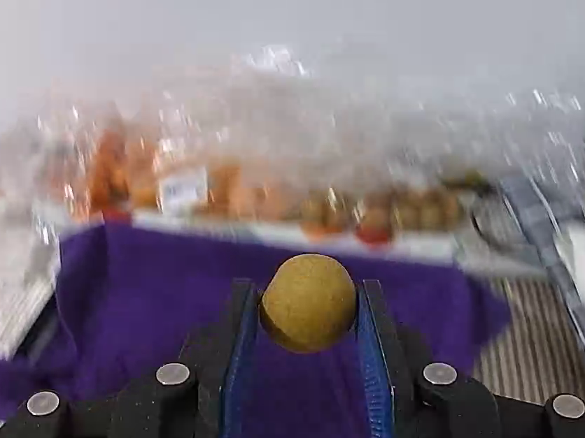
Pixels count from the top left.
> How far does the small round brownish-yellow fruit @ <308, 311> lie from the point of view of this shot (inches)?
4.2 in
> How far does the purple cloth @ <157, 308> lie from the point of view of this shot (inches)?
13.0 in
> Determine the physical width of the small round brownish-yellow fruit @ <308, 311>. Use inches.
1.1 in
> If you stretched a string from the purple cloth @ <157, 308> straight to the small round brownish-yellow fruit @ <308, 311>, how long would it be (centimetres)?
26.5 cm
